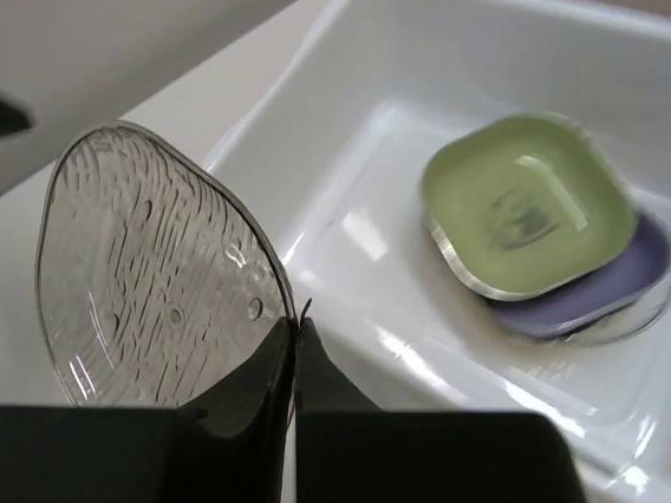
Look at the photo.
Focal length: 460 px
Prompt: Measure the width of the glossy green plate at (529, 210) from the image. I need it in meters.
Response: 0.142 m

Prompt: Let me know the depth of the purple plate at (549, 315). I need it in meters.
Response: 0.337 m

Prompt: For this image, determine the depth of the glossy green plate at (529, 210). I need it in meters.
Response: 0.380 m

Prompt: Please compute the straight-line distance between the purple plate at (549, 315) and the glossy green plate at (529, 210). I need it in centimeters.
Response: 9.3 cm

